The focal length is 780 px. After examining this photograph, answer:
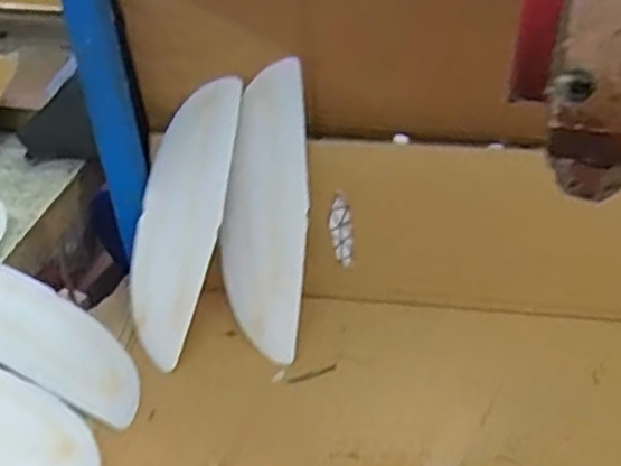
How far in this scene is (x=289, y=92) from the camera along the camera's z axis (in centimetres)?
57.9

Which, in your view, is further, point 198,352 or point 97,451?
point 198,352

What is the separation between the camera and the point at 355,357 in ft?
1.917

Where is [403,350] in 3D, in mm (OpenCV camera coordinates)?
(70, 88, 593)

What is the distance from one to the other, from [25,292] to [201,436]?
0.579 feet

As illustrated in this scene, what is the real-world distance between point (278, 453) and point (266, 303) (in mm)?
120

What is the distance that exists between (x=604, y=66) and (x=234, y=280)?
16.72 inches

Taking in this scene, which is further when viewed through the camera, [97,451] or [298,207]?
[298,207]

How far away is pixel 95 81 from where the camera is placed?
1.849 feet

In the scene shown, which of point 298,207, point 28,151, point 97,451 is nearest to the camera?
point 97,451

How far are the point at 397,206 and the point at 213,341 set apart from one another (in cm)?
17.7

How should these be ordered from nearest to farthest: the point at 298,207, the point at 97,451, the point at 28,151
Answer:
1. the point at 97,451
2. the point at 298,207
3. the point at 28,151

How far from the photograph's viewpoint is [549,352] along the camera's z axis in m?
0.588

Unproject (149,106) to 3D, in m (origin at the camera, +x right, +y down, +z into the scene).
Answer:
(-0.126, -0.098, 0.605)

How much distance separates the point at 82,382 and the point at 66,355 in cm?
2.4

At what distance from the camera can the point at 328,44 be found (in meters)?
0.581

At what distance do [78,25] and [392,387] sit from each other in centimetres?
33.6

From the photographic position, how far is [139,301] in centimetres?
60.6

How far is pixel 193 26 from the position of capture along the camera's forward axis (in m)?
0.562

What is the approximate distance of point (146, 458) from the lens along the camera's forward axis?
0.523 metres

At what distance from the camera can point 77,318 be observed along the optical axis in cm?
58.5

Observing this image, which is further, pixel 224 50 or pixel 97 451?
pixel 224 50

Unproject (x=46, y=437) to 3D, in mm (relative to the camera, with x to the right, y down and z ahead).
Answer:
(-177, 137, 516)
